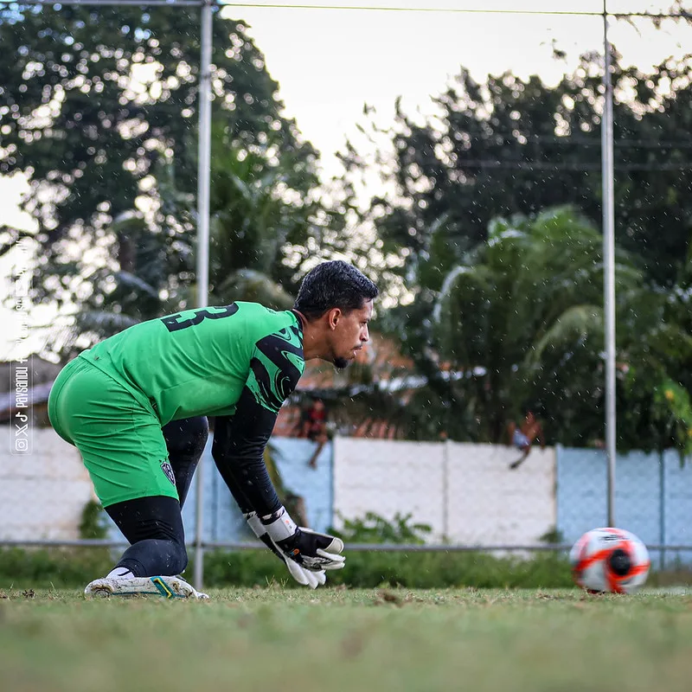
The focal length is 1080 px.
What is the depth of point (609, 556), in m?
4.074
